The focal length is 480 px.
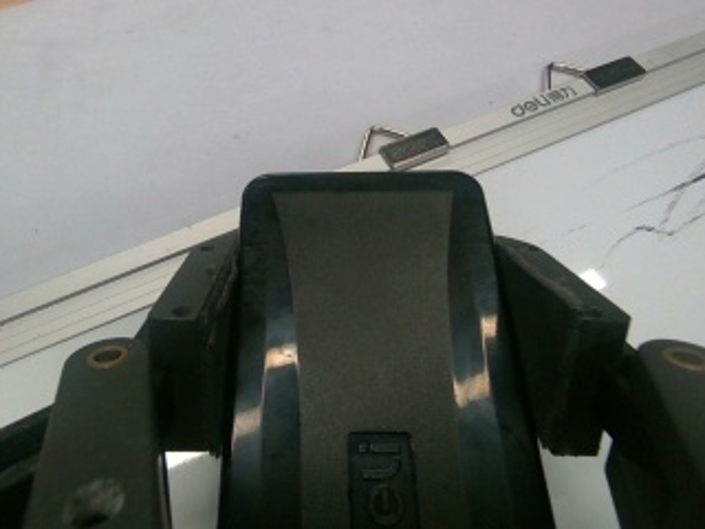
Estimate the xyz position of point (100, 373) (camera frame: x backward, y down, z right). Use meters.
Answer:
(-0.060, 0.014, -0.033)

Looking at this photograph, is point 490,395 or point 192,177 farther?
point 192,177

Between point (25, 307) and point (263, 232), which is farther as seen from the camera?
point (25, 307)

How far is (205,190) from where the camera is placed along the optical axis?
14.3 cm

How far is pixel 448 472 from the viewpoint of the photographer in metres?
0.068

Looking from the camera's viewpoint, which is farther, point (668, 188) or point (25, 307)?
point (668, 188)

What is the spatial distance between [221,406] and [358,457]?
23 mm

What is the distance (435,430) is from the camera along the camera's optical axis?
70mm

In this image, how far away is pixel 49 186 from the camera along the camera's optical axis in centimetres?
14.3

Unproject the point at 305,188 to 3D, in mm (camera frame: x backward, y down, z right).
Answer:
(-91, -14, -9)

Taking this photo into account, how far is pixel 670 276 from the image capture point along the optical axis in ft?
0.423

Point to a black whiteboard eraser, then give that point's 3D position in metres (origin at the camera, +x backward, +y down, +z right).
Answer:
(364, 353), at (-0.076, 0.014, 0.002)

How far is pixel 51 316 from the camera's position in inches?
4.53

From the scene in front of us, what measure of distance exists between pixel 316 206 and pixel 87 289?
7.0 cm

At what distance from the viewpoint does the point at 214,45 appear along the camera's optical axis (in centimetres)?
17.6

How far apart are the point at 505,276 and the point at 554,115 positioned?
7.7 centimetres

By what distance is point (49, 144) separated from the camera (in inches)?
5.94
